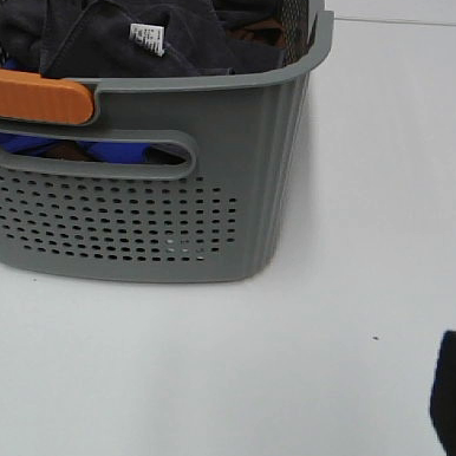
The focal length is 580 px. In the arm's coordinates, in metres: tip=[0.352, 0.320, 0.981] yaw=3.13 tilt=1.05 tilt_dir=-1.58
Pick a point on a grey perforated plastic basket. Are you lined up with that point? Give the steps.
Grey perforated plastic basket: pixel (137, 212)
Spot straight below the gripper: below the picture
Offset right in the picture ≈ -0.040 m
Offset up in the picture ≈ 0.184 m
Picture right, in the arm's axes = (cos(yaw), sin(yaw)) = (cos(3.13), sin(3.13)) = (-1.000, 0.012)
Picture up, in the arm's axes = (-sin(yaw), cos(yaw)) = (-0.012, -1.000)
Move = offset right * picture right + offset up * picture up = -0.040 * (-1.000, 0.012) + 0.184 * (-0.012, -1.000) = (0.038, -0.184) m
Goal = tip + move = (0.352, 0.320) + (0.038, -0.184) = (0.390, 0.136) m
Distance to move = sqrt(0.038^2 + (-0.184)^2) = 0.188 m
Lined up (within 0.02 m)? 0.188 >= 0.02, so no
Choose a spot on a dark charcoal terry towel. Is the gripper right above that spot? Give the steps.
Dark charcoal terry towel: pixel (124, 30)
Spot straight below the gripper: below the picture
Offset right in the picture ≈ -0.056 m
Offset up in the picture ≈ 0.330 m
Picture right, in the arm's axes = (cos(yaw), sin(yaw)) = (cos(3.13), sin(3.13)) = (-1.000, 0.012)
Picture up, in the arm's axes = (-sin(yaw), cos(yaw)) = (-0.012, -1.000)
Move = offset right * picture right + offset up * picture up = -0.056 * (-1.000, 0.012) + 0.330 * (-0.012, -1.000) = (0.052, -0.331) m
Goal = tip + move = (0.352, 0.320) + (0.052, -0.331) = (0.404, -0.011) m
Distance to move = sqrt(0.052^2 + (-0.331)^2) = 0.335 m
Lined up (within 0.02 m)? 0.335 >= 0.02, so no
